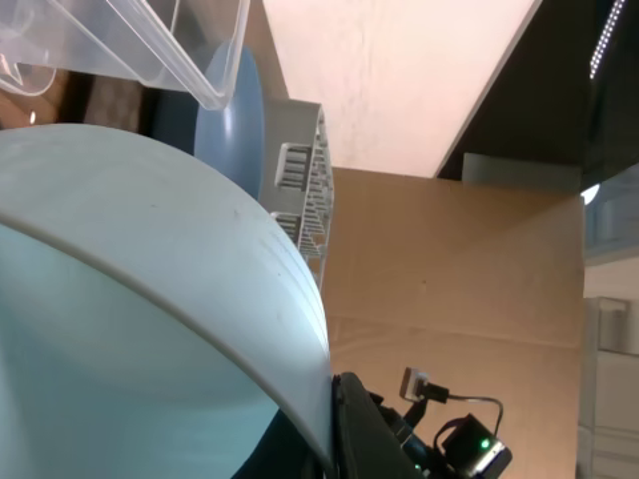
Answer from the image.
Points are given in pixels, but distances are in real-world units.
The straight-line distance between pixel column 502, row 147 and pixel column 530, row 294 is 39.8 centimeters.
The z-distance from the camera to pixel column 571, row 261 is 114.3 centimeters.
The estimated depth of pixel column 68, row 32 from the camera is 18.4 centimeters.
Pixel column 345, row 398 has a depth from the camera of 7.7 centimeters.
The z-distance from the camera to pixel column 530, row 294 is 113.9 centimeters.
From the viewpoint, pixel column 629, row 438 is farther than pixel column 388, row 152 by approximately 109.9 centimeters.
